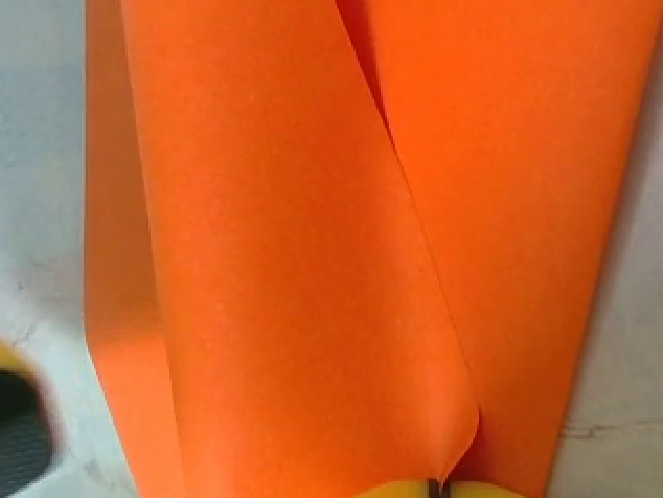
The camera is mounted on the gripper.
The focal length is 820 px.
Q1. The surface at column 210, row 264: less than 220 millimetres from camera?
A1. yes

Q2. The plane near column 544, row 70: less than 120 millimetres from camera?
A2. yes

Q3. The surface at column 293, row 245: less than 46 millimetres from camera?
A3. no

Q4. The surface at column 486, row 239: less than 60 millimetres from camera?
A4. no

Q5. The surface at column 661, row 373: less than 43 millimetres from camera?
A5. no

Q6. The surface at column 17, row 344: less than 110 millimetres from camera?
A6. no

